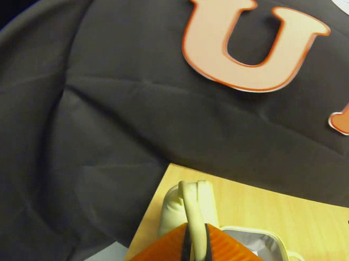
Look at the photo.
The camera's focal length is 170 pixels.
What's the straight distance from the surface at (336, 107) over to the wooden table located at (321, 228)?
A. 23 in
B. 86 in
C. 55 in
D. 36 in
A

What is the depth value of the wooden table located at (321, 228)?
A. 25 in
B. 16 in
B

how far away is the surface at (65, 174) from the surface at (161, 115)
A. 9 in
B. 19 in
B

Tell me the distance between the camera and the surface at (284, 242).
A. 6 in
B. 14 in
C. 9 in
B

If you measured from the camera, would the surface at (99, 226) or the surface at (201, 254) be closer?
A. the surface at (99, 226)
B. the surface at (201, 254)
B

Give me the direct distance from the surface at (277, 259) to the surface at (99, 226).
A. 18 in
B. 35 in
B

